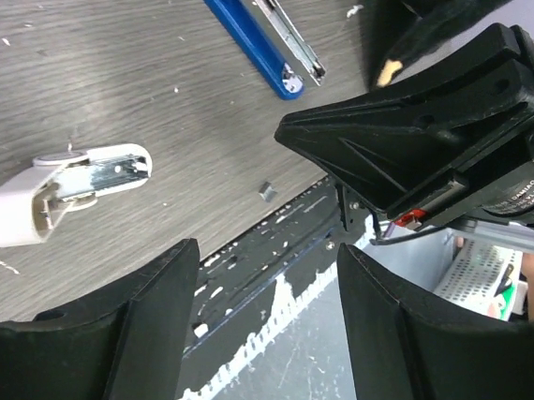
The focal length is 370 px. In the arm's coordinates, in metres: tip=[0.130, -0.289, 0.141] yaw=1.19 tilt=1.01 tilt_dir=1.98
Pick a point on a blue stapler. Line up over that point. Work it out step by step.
Blue stapler: pixel (245, 7)
Spot straight below the gripper: (118, 200)
Error right in the picture ≈ 0.091 m
Error up in the picture ≈ 0.126 m
Picture right, in the arm's axes = (cos(yaw), sin(yaw)) = (cos(1.19), sin(1.19)) = (0.372, 0.928)
Picture up, in the arm's axes = (-sin(yaw), cos(yaw)) = (-0.928, 0.372)
Move = error right · picture right + error up · picture up = 0.091 · (0.372, 0.928) + 0.126 · (-0.928, 0.372) = (-0.083, 0.131) m
Goal = tip + move = (0.130, -0.289) + (-0.083, 0.131) = (0.047, -0.158) m
Length of the move = √((-0.083)² + 0.131²) = 0.155 m
Lined up before moving (within 0.02 m)? 0.155 ≥ 0.02, so no
